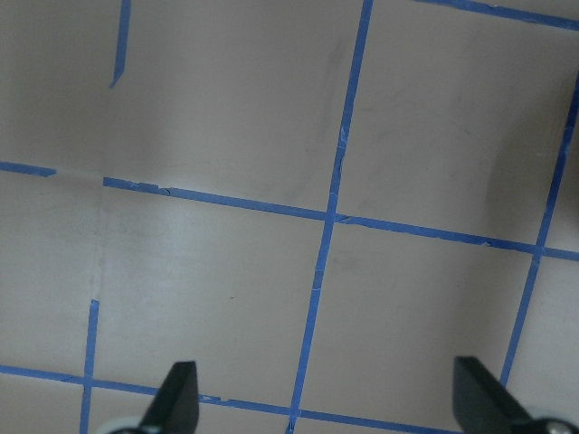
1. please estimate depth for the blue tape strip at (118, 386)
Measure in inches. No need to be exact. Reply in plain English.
Estimated at 19 inches.
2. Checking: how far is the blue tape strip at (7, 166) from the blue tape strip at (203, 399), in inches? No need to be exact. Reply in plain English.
13 inches
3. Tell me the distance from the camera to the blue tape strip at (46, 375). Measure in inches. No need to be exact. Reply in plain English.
Approximately 19 inches.
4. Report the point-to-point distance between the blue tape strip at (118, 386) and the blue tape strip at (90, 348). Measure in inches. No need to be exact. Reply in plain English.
2 inches
